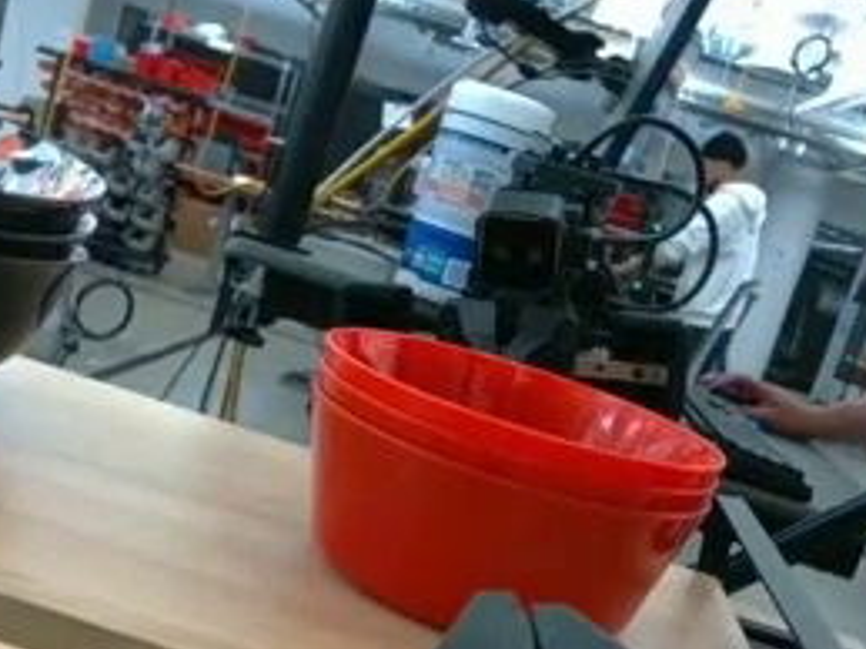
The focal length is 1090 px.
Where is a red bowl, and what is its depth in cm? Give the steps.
Position in the image: (436, 533)
Endpoints: (314, 484), (644, 595)
Size in pixels = √((644 - 314)² + (595 - 484)²) = 348 px
True size ≈ 10.2 cm
Distance = focal length × true size / size in pixels = 1090 × 10.2 / 348 = 31.9 cm
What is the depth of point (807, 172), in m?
4.226
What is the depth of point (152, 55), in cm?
391.9
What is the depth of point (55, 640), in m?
0.262
